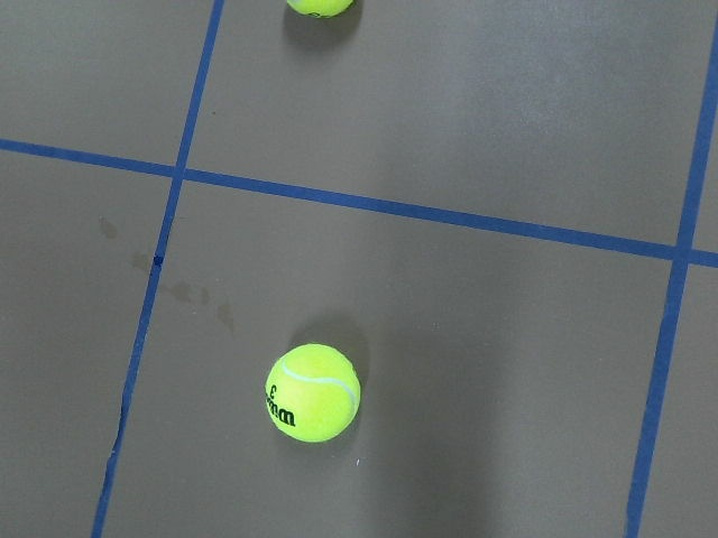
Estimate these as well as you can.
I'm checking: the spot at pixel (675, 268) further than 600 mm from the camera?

Nope

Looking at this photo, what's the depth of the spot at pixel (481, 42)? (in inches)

15.9 in, roughly.

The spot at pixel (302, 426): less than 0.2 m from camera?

Nope

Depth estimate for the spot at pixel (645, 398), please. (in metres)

Estimated at 0.357 m.

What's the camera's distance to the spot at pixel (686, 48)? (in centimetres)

Estimated at 36.9 cm.

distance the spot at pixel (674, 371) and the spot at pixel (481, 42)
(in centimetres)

They're about 28.0 cm apart.

